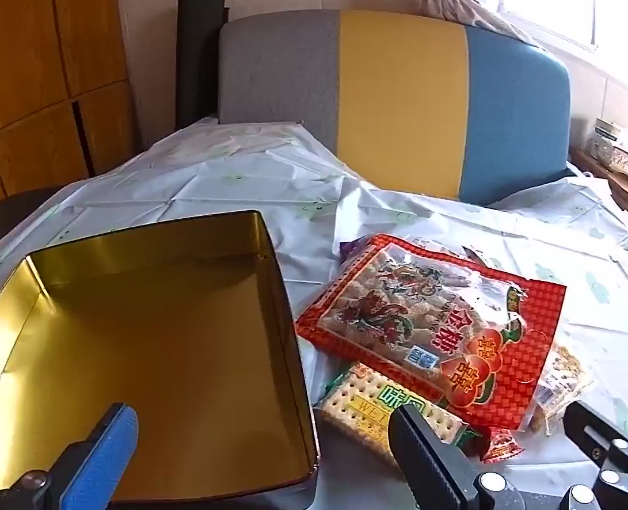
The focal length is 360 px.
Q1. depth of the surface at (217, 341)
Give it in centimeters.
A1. Its depth is about 27.6 cm.

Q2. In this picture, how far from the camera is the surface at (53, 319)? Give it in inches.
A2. About 11.3 in.

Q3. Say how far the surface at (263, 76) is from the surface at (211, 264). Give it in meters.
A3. Roughly 0.832 m.

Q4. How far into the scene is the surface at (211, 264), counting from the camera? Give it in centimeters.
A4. 36.5 cm from the camera.

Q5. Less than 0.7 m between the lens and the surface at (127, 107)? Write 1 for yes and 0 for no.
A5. 0

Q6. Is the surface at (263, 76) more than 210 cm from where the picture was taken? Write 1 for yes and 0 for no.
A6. 0

